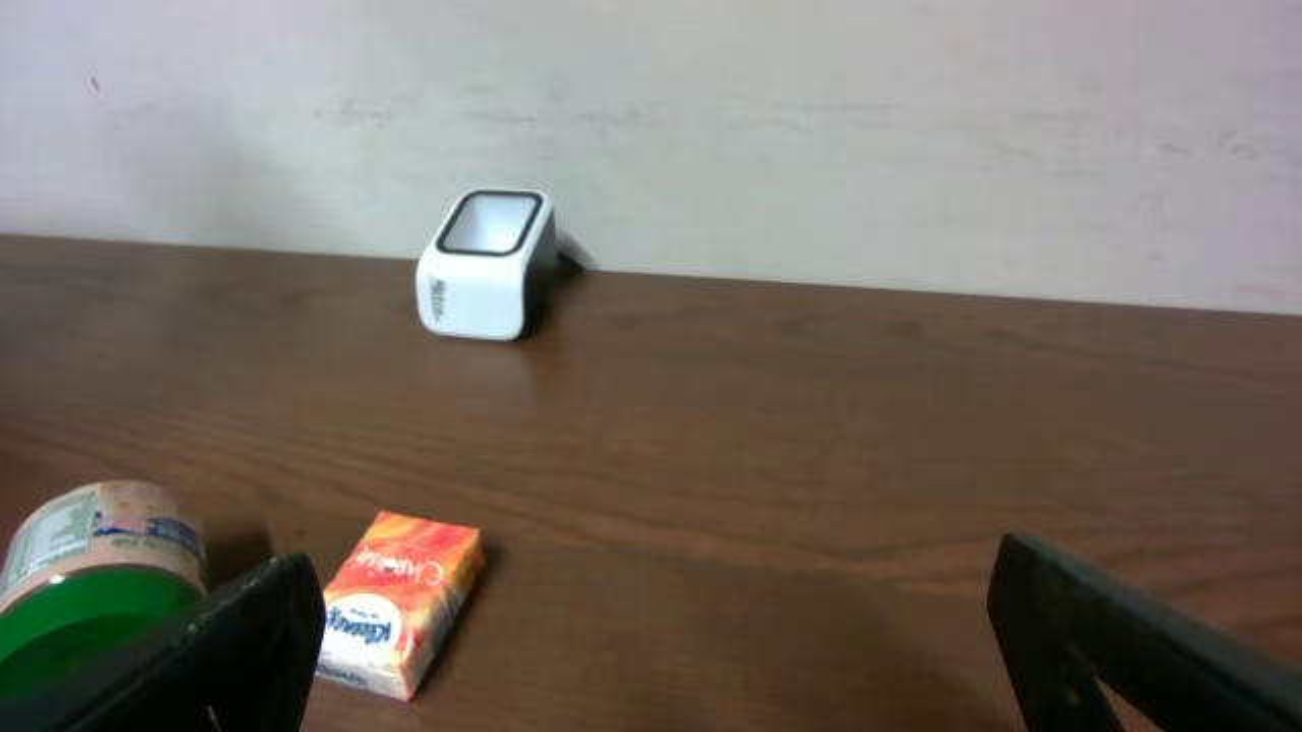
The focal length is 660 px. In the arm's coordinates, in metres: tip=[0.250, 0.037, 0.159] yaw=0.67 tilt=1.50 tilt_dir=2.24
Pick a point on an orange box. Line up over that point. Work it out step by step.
Orange box: pixel (399, 586)
Where the gripper would land: below the picture
Gap right in the picture ≈ -0.106 m
Gap up in the picture ≈ 0.129 m
Picture right, in the arm's axes = (cos(yaw), sin(yaw)) = (cos(0.67), sin(0.67)) = (0.784, 0.621)
Picture up, in the arm's axes = (-sin(yaw), cos(yaw)) = (-0.621, 0.784)
Move = gap right × picture right + gap up × picture up = -0.106 × (0.784, 0.621) + 0.129 × (-0.621, 0.784) = (-0.163, 0.035) m
New position = tip + move = (0.250, 0.037) + (-0.163, 0.035) = (0.087, 0.072) m
Distance to move = √((-0.163)² + 0.035²) = 0.167 m
Lined up before moving (within 0.02 m)? 0.167 ≥ 0.02, so no
